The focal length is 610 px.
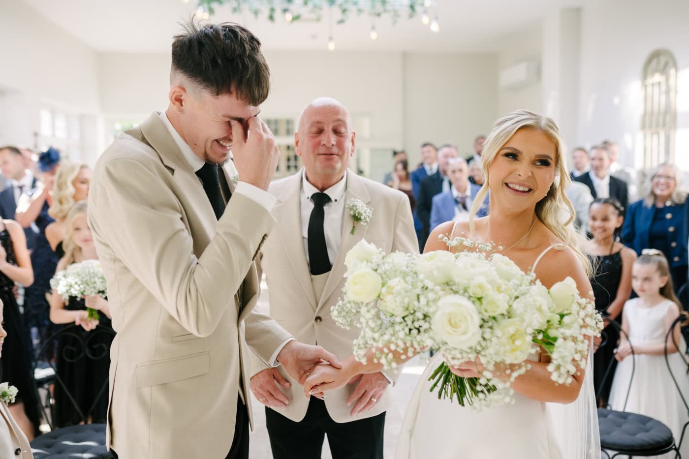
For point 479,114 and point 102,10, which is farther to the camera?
point 479,114

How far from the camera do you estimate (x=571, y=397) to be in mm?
1868

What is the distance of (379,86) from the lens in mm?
15836

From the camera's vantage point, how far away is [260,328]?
2.08 meters

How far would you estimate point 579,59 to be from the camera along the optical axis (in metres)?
11.7

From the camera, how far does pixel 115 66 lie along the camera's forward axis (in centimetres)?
1579

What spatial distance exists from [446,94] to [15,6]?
10101 mm

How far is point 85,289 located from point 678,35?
8.58 meters

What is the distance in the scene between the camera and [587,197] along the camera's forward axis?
7.32 meters

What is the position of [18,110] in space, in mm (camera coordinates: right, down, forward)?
(-5629, -2056, 10531)

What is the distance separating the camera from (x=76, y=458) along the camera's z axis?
264 cm

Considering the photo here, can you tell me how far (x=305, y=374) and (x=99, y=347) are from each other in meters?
2.59

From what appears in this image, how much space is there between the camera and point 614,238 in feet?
16.5

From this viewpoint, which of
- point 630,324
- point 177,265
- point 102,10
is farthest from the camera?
point 102,10

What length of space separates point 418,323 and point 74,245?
3.47 metres

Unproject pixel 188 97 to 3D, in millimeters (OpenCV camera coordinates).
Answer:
(-409, -345, 1597)

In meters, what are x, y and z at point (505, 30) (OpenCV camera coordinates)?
(3.63, -4.49, 13.78)

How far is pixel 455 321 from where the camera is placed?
1501mm

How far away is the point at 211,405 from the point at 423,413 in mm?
831

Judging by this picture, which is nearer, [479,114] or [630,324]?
[630,324]

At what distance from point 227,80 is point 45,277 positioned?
4.55 metres

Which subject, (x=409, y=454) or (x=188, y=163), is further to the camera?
(x=409, y=454)

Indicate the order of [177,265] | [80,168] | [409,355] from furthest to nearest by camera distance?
[80,168], [409,355], [177,265]
